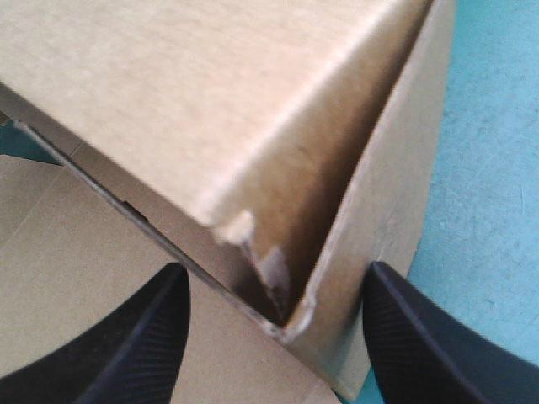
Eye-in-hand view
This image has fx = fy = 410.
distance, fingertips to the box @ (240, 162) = 61 millimetres
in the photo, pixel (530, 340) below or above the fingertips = below
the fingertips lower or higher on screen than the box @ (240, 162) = lower
